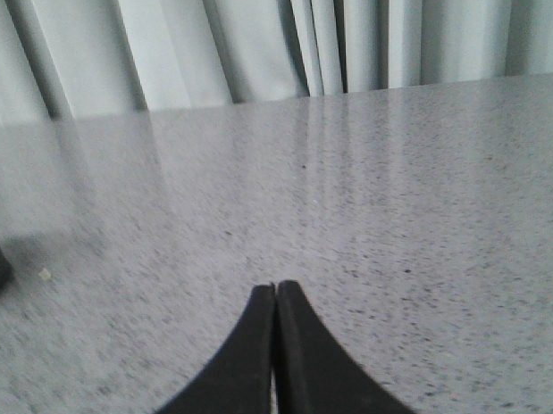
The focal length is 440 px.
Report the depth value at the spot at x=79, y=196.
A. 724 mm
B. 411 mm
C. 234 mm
B. 411 mm

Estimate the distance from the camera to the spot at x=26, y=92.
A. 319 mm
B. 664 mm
B. 664 mm

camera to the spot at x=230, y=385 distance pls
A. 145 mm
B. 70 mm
B. 70 mm

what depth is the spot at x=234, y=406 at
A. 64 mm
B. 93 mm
A. 64 mm

